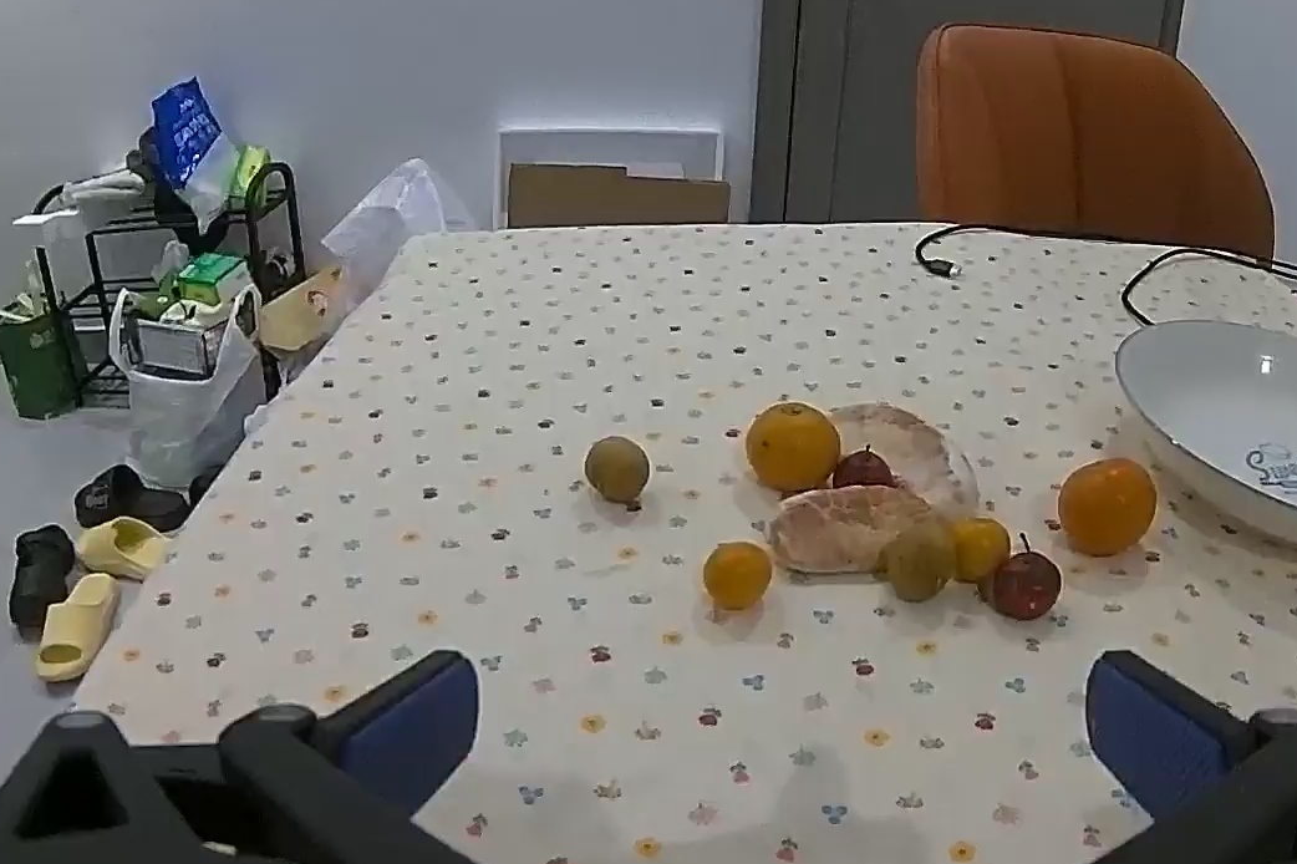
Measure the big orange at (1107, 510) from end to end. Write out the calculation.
Real size ≈ 4.0 cm
Edge pixels: (1107, 458), (1107, 557)
Apparent size = 557 − 458 = 99 px
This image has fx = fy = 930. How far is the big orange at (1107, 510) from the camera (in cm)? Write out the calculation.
Depth = focal length × real size / apparent size = 930 × 4.0 / 99 = 37.6 cm
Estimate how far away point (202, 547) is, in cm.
32.5
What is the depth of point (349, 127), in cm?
170.5
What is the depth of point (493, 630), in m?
0.308
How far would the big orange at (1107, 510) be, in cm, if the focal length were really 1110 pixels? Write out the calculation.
Depth = focal length × real size / apparent size = 1110 × 4.0 / 99 = 44.8 cm
